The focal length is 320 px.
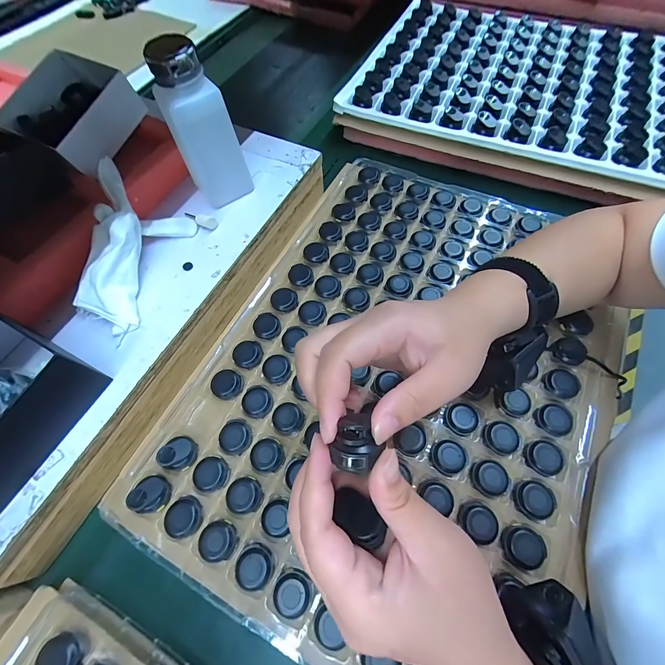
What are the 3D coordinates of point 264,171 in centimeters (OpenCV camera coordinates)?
(-8.2, -19.4, 38.4)

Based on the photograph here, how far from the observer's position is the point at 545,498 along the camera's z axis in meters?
0.264

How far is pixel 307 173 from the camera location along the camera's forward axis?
38.1 centimetres

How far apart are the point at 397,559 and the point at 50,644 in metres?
0.268

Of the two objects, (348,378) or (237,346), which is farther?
(237,346)

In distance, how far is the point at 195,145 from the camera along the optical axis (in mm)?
303

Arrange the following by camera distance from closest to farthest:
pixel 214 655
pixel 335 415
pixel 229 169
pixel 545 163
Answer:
pixel 335 415, pixel 214 655, pixel 229 169, pixel 545 163

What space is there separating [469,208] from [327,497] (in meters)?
0.390

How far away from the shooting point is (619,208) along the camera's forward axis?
281 millimetres

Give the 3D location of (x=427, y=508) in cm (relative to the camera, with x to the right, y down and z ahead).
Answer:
(4.8, 8.8, 16.0)

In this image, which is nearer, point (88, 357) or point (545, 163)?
point (88, 357)

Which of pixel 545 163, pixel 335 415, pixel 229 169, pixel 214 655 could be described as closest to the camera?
pixel 335 415

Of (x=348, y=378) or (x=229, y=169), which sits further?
(x=229, y=169)

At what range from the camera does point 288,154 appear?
395 millimetres

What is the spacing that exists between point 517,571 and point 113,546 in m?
0.340

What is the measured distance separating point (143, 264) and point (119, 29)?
0.760 m

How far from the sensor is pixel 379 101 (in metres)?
0.461

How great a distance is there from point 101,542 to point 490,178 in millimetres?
603

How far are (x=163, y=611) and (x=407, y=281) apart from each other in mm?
377

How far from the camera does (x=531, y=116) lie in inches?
16.64

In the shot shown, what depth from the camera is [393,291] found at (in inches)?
14.25

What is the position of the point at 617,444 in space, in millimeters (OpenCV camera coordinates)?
(239, 94, 267)

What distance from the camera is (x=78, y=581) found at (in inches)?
10.40
